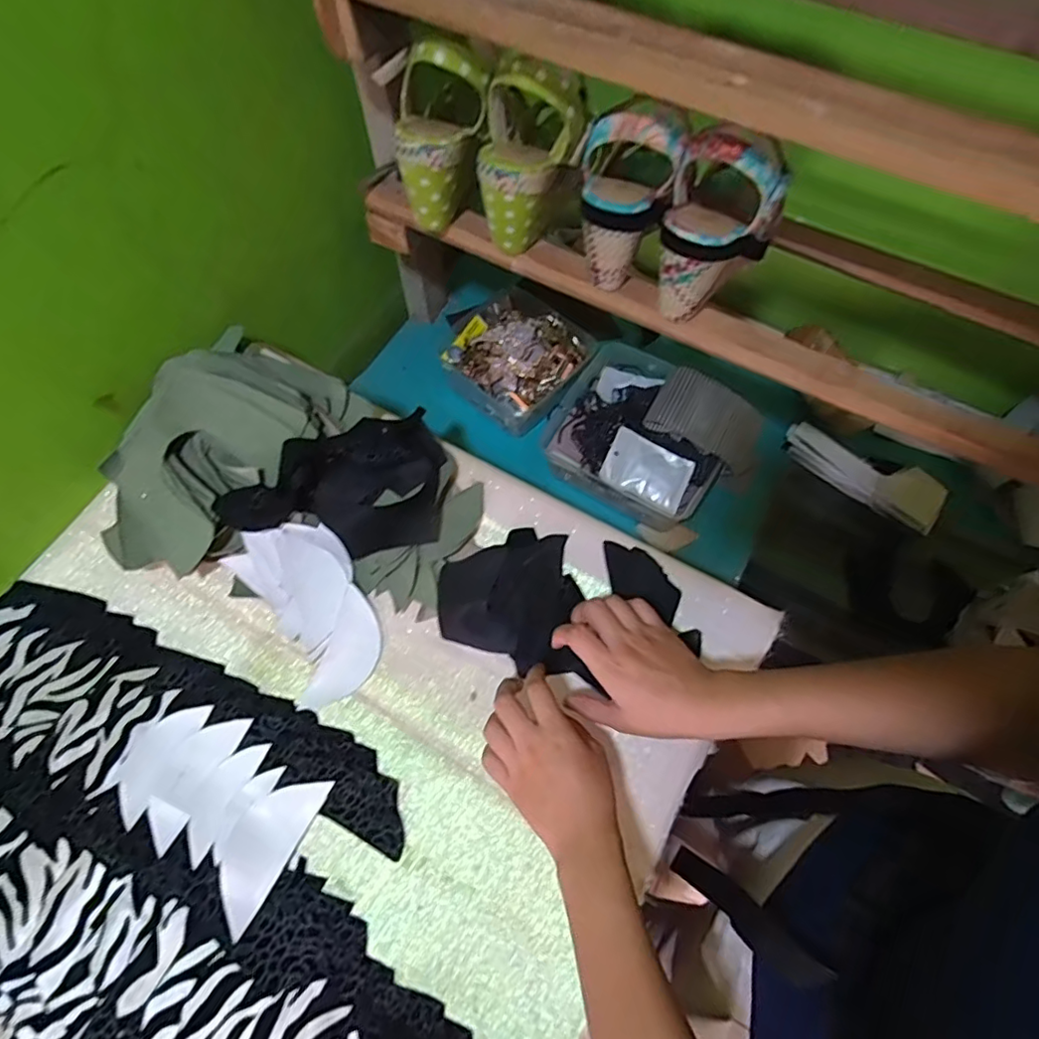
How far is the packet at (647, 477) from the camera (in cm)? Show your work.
Edges: (607, 452), (685, 492)
Real size across the line of sight ≈ 10.1 cm
Size in the image = √((685 − 607)² + (492 − 452)²) = 88 px
Focal length ≈ 580 px
Distance from the camera = focal length × real size / size in the image = 580 × 10.1 / 88 = 66.6 cm
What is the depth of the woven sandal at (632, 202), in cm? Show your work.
Edges: (657, 101), (594, 285)
Real size across the line of sight ≈ 16.0 cm
Size in the image = √((657 − 594)² + (285 − 101)²) = 194 px
Distance from the camera = focal length × real size / size in the image = 580 × 16.0 / 194 = 47.8 cm
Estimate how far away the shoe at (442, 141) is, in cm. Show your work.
Edges: (454, 41), (422, 231)
Real size across the line of sight ≈ 17.0 cm
Size in the image = √((454 − 422)² + (231 − 41)²) = 193 px
Distance from the camera = focal length × real size / size in the image = 580 × 17.0 / 193 = 51.1 cm
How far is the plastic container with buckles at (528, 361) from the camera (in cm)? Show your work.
Edges: (453, 314), (560, 396)
Real size across the line of sight ≈ 17.6 cm
Size in the image = √((560 − 453)² + (396 − 314)²) = 135 px
Distance from the camera = focal length × real size / size in the image = 580 × 17.6 / 135 = 75.6 cm
